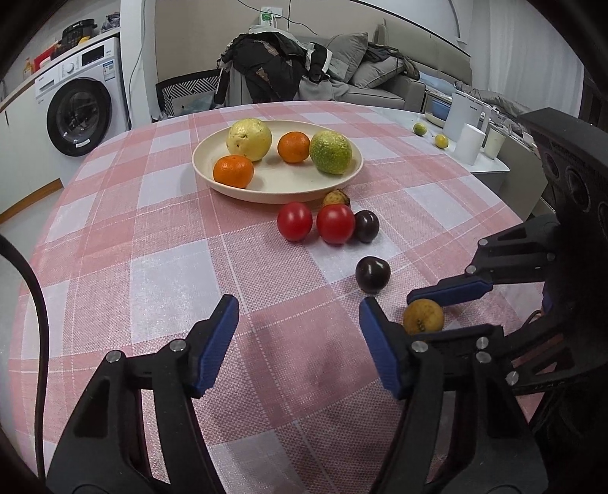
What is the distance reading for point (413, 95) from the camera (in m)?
1.385

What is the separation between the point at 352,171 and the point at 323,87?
45.89 inches

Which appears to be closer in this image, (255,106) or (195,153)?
(195,153)

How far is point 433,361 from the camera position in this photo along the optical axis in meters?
0.065

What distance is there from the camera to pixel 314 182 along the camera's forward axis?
9.76 inches

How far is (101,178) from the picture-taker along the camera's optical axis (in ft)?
0.810

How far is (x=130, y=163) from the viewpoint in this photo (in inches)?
10.78

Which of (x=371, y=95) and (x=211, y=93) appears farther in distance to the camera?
(x=211, y=93)

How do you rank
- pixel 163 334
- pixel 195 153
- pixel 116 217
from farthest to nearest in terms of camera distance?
pixel 195 153
pixel 116 217
pixel 163 334

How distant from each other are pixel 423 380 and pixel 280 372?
8.4cm

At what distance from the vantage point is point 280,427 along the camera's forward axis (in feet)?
0.306

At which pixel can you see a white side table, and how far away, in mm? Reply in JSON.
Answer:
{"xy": [475, 160], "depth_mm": 602}

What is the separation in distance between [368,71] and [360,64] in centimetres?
8.9

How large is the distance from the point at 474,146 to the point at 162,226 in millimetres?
849

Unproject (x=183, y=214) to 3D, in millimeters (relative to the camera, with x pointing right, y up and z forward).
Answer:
(-110, 22, 204)

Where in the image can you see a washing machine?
(82, 110)

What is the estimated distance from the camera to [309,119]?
41.5 cm

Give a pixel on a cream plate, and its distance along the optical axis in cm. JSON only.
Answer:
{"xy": [277, 186], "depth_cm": 23.8}

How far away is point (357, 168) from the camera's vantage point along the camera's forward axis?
24.7 cm

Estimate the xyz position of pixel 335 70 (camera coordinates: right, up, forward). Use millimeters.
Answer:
(236, 1047, 1175)
